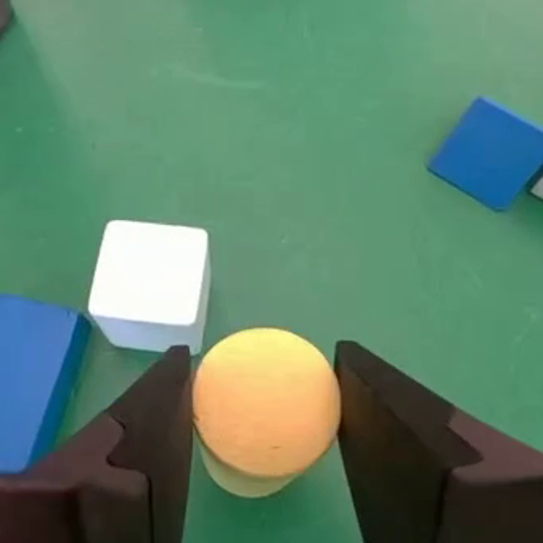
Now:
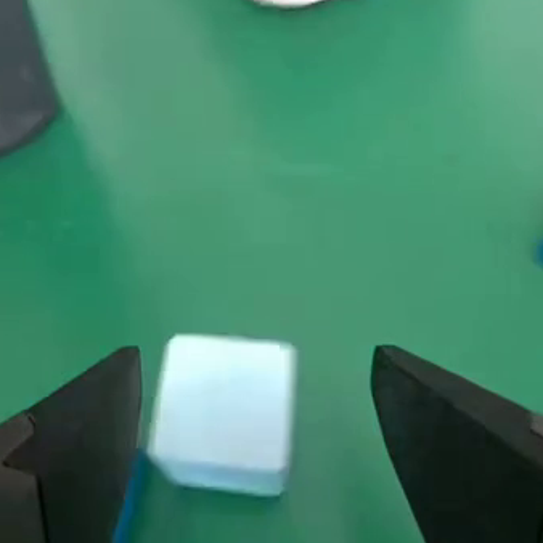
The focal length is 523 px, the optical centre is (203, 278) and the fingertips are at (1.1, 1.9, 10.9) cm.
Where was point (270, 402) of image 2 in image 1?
[188, 273]
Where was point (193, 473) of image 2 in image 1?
[123, 330]
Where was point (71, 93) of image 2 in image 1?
[23, 4]
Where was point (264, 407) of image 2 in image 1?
[183, 277]
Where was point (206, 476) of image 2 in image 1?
[134, 333]
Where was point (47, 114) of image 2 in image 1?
out of view
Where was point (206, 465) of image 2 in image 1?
[134, 322]
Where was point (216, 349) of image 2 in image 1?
[144, 232]
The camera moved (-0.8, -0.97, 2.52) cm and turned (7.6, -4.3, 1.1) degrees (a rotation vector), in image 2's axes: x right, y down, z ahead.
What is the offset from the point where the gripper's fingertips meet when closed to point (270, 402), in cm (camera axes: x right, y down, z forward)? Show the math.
Match in image 1: (188, 273)
Lens distortion: small
With the camera's turn undone = (188, 273) rotated by (-7.6, 4.3, -1.1) degrees = (228, 343)
Disparity in y = 343 − 402 = -59 px
Pixels from centre = 343 − 278 = 65 px
Depth = (focal length × move down − pixels from centre × move ahead) ÷ disparity = (523 × (-0.97) − 65 × 2.52) ÷ (-59) = (-507.31 − 163.8) ÷ (-59) = -671.11 ÷ (-59) = 11.4 cm
Right of the camera = (x − centre x) × depth ÷ focal length = (270 − 203) × 11.4 ÷ 523 = 1.5 cm
Down from the camera = (y − centre y) × depth ÷ focal length = (402 − 278) × 11.4 ÷ 523 = 2.7 cm
From the fingertips = (right, down, depth) − fingertips = (1.5, 2.7, 11.4) − (1.1, 1.9, 10.9) = (0.4, 0.8, 0.5) cm
Between the fingers? yes
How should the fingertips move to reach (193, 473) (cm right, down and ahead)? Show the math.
Match in image 1: (123, 330)
Lens distortion: small
With the camera's turn undone = (123, 330) rotated by (-7.6, 4.3, -1.1) degrees = (163, 402)
Disparity in y = 402 − 473 = -71 px
Pixels from centre = 402 − 278 = 124 px
Depth = (focal length × move down − pixels from centre × move ahead) ÷ disparity = (523 × (-0.97) − 124 × 2.52) ÷ (-71) = (-507.31 − 312.48) ÷ (-71) = -819.79 ÷ (-71) = 11.5 cm
Right of the camera = (x − centre x) × depth ÷ focal length = (193 − 203) × 11.5 ÷ 523 = -0.2 cm
Down from the camera = (y − centre y) × depth ÷ focal length = (473 − 278) × 11.5 ÷ 523 = 4.3 cm
From the fingertips = (right, down, depth) − fingertips = (-0.2, 4.3, 11.5) − (1.1, 1.9, 10.9) = (-1.3, 2.4, 0.6) cm
Between the fingers? no
